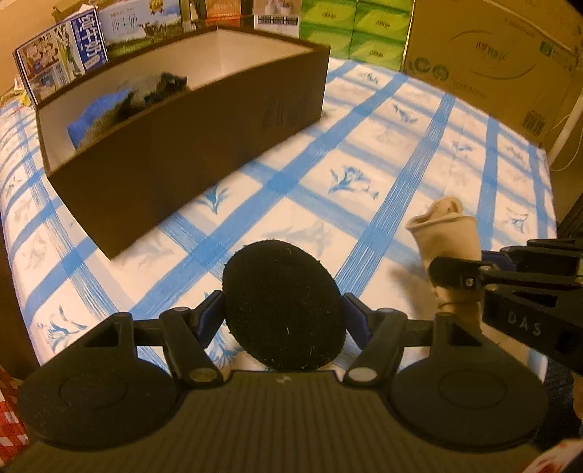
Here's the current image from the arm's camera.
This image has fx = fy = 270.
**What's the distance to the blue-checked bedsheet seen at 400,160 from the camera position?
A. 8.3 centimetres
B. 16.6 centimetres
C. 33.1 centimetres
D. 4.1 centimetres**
C. 33.1 centimetres

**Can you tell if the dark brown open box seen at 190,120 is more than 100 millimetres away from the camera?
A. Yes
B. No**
A. Yes

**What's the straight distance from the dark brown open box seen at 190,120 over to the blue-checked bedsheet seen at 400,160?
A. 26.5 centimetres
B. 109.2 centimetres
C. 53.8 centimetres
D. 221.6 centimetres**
A. 26.5 centimetres

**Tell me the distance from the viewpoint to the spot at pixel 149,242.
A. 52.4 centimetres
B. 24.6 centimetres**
B. 24.6 centimetres

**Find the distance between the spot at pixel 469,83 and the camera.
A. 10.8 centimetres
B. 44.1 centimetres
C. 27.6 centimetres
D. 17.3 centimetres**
B. 44.1 centimetres

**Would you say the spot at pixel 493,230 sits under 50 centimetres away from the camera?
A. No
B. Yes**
B. Yes

